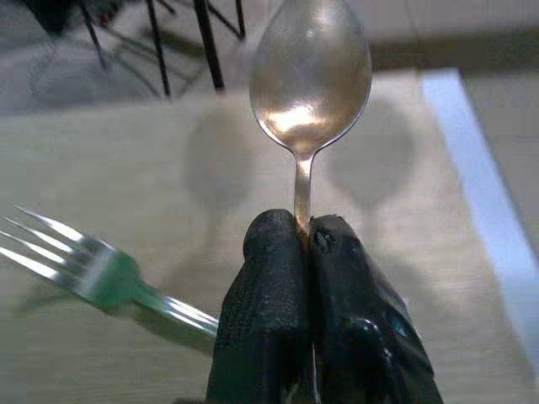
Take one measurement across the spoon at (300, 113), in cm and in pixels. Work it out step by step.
Actual size ~ 3.5 cm
Edges: (250, 93), (345, 132)
Apparent size = sqrt((345 - 250)**2 + (132 - 93)**2) = 103 px
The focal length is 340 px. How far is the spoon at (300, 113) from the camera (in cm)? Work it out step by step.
Distance = focal length * actual size / apparent size = 340 * 3.5 / 103 = 11.6 cm
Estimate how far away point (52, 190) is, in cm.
17.2
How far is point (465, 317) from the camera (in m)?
0.13
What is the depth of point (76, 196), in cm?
16.9
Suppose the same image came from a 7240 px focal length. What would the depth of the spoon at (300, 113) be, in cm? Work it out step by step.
Distance = focal length * actual size / apparent size = 7240 * 3.5 / 103 = 246.0 cm
